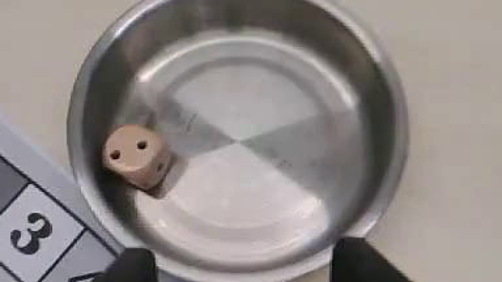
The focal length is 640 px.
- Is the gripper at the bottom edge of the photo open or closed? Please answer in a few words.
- The gripper is open.
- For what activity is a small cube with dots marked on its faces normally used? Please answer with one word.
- Gaming
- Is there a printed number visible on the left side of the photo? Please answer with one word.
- Yes
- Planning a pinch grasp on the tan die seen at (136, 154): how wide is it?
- The tan die seen at (136, 154): about 4.0 centimeters.
